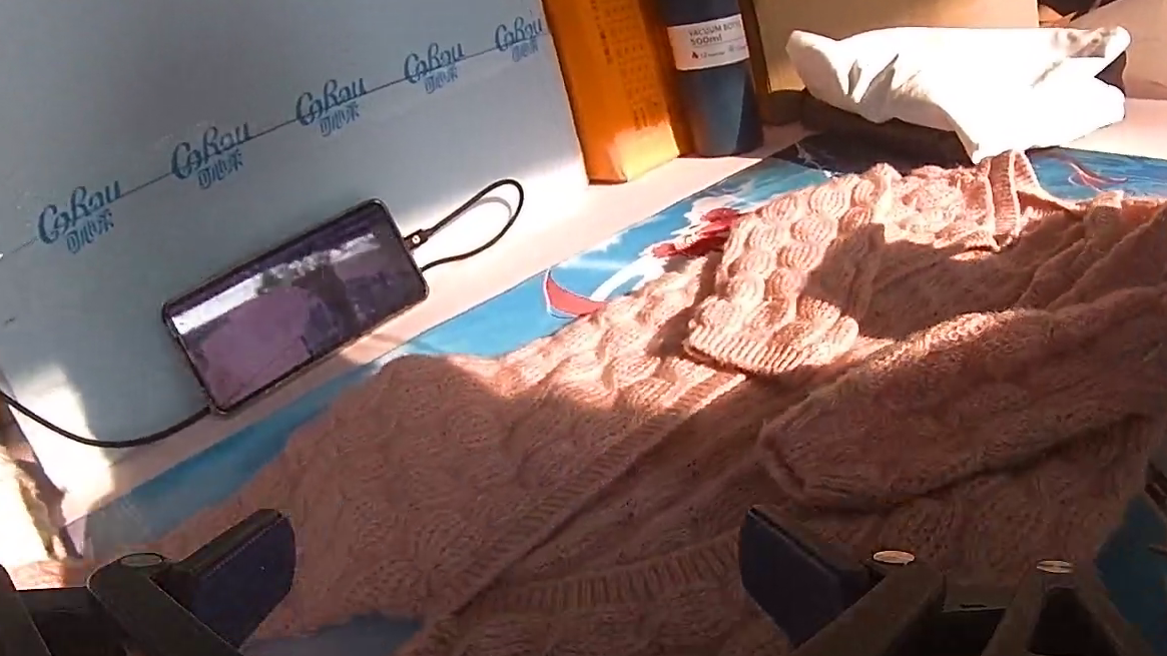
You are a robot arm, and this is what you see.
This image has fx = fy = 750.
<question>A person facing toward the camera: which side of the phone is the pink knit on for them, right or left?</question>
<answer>left</answer>
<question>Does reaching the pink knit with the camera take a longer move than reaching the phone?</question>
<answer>no</answer>
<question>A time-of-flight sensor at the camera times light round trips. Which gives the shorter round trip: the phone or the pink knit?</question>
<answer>the pink knit</answer>
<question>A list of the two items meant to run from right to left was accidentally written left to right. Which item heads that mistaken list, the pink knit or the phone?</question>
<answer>the phone</answer>
